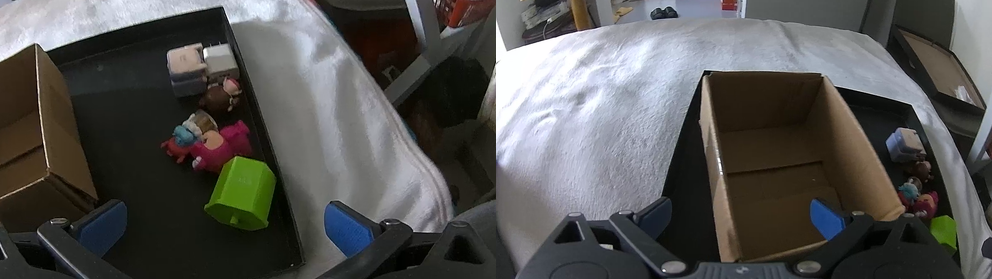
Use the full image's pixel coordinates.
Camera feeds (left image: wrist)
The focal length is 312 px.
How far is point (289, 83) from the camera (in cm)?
33.6
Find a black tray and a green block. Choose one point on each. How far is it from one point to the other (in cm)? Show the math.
Black tray: pixel (140, 185), depth ≈ 29.0 cm
Green block: pixel (242, 194), depth ≈ 23.4 cm
Gap in the image plane ≈ 9.5 cm
Depth gap = 29.0 - 23.4 = 5.6 cm
Distance = √(gap in the image plane² + depth gap²) = √(9.5² + 5.6²) = 11.0 cm
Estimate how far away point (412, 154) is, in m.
0.264
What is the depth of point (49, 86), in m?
0.278
